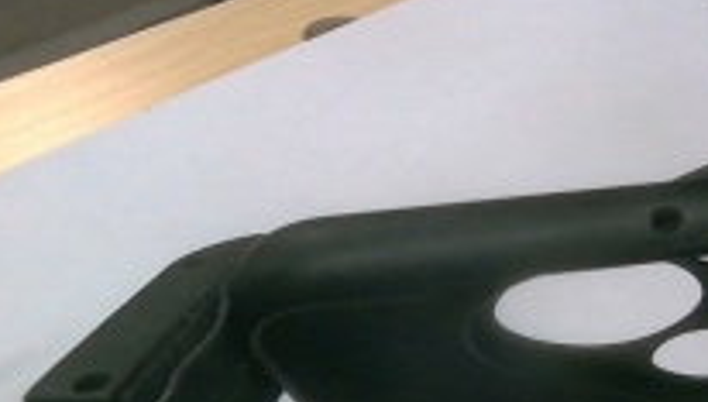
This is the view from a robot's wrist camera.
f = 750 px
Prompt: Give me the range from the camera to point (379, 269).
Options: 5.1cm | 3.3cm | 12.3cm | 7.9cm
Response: 7.9cm

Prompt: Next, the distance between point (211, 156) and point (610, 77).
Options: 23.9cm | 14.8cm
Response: 23.9cm

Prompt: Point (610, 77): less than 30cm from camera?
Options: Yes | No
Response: No

